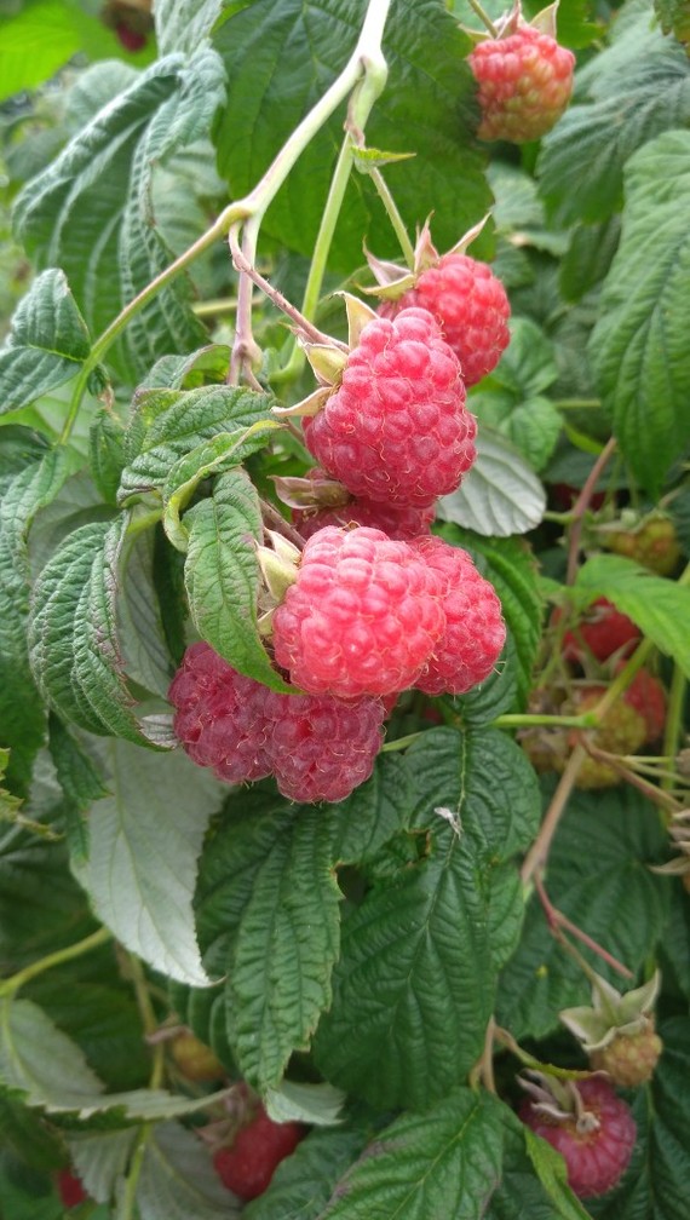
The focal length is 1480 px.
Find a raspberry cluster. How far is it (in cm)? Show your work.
Pixel: (364, 558)
Opposite edges: (283, 792), (463, 258)
Span in pixels = √((463 − 283)² + (792 − 258)²) = 564 px
Physical span ≈ 7.9 cm
Depth = focal length × physical span / span in pixels = 1480 × 7.9 / 564 = 20.7 cm
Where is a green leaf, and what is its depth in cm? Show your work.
Pixel: (120, 206)
Opposite edges: (110, 360), (151, 64)
Span in pixels = √((151 − 110)² + (360 − 64)²) = 299 px
Physical span ≈ 5.6 cm
Depth = focal length × physical span / span in pixels = 1480 × 5.6 / 299 = 27.7 cm
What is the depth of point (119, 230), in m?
0.278
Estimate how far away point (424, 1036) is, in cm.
25.4
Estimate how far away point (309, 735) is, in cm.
20.6
